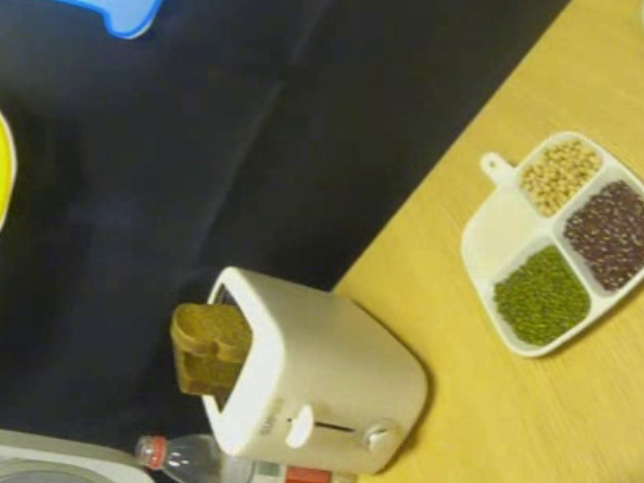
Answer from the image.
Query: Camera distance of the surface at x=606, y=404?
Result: 27.9 centimetres
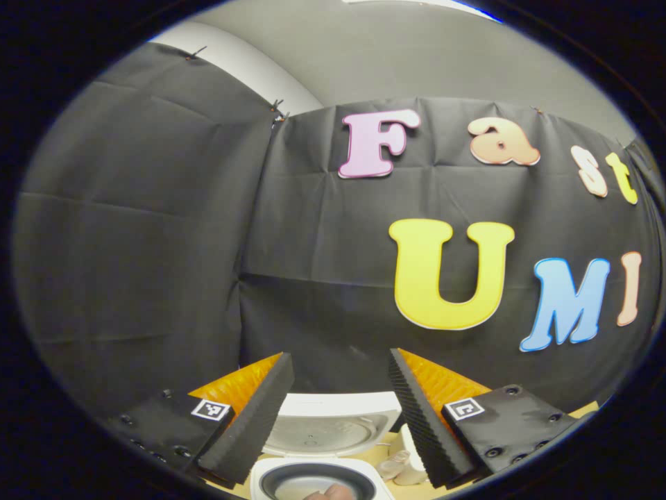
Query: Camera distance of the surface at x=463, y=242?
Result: 48.9 centimetres
